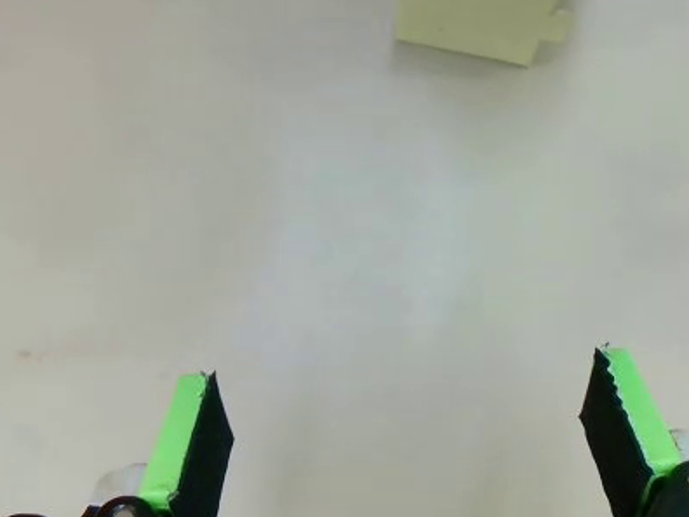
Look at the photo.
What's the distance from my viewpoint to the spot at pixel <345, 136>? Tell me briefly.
Close to 35.6 cm.

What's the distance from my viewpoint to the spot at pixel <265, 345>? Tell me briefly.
Close to 34.2 cm.

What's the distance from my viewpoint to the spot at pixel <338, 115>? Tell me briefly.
Close to 35.8 cm.

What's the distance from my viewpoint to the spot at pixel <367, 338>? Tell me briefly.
Close to 33.8 cm.

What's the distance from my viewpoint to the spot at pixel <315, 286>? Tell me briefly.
Close to 34.4 cm.

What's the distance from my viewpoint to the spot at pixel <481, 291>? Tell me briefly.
Close to 33.7 cm.

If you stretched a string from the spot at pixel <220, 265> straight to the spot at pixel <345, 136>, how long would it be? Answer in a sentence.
That's roughly 10.2 cm.

